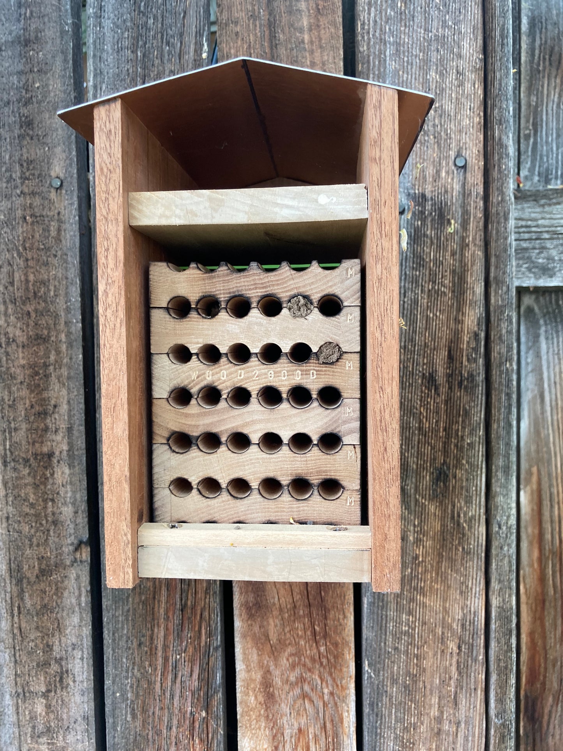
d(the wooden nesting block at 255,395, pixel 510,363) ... 16.1cm
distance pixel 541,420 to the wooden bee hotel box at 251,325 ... 19.3cm
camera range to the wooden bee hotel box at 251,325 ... 26.0cm
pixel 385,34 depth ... 33.8cm
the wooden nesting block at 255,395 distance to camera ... 26.2cm
